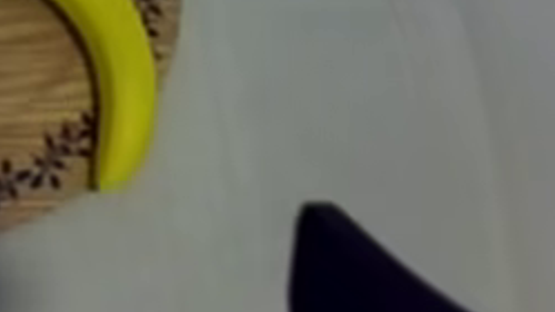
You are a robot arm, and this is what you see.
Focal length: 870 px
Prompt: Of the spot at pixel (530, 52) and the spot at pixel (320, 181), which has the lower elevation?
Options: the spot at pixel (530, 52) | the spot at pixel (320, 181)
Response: the spot at pixel (320, 181)

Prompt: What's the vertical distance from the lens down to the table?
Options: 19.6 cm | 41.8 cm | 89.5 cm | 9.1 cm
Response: 41.8 cm

